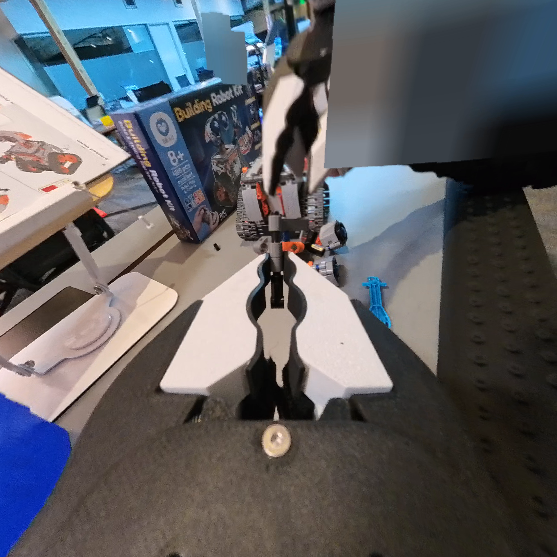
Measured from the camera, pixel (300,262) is 4.7 inches away.
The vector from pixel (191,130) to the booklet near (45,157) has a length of 8.0 inches.
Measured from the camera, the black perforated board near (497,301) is 9.2 inches away.
